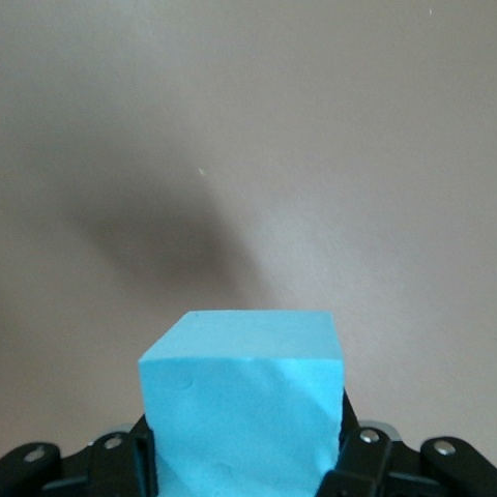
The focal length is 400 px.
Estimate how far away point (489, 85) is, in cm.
32.5
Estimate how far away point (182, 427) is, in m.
0.115
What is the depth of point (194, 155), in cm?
30.9
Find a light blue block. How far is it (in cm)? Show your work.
Pixel: (242, 385)
Opposite edges: (144, 403), (341, 403)
Size in pixels = 341 - 144 = 197 px
Physical size: about 5.7 cm
Distance = focal length * physical size / size in pixels = 400 * 5.7 / 197 = 11.6 cm
